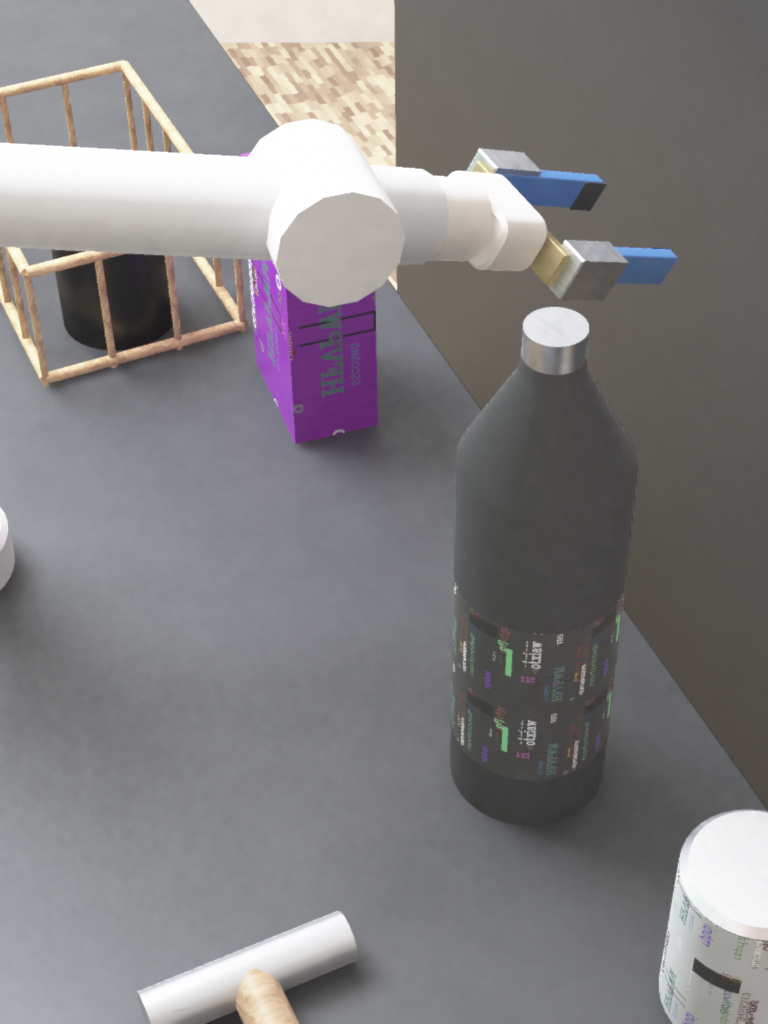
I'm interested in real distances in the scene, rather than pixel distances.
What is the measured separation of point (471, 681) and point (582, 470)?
0.517 ft

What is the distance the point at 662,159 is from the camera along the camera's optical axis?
149.3 centimetres

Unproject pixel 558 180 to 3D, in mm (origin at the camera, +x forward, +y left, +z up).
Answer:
(1093, -108, 206)

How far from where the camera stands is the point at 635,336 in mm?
1636

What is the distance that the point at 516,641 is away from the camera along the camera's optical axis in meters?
0.876

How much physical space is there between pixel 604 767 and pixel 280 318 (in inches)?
14.64

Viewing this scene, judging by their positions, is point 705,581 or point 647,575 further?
point 647,575

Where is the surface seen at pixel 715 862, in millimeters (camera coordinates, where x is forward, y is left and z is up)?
(823, -155, -164)

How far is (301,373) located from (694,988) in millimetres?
505

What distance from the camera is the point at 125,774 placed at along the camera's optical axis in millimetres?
1005

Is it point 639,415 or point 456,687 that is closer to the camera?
point 456,687

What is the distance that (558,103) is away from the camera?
1.655m

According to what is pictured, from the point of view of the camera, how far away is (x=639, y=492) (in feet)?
5.649

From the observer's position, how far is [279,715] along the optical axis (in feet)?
3.400

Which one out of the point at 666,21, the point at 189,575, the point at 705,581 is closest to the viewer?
the point at 189,575

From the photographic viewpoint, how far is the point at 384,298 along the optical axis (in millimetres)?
1340

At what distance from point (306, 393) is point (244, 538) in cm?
11.3
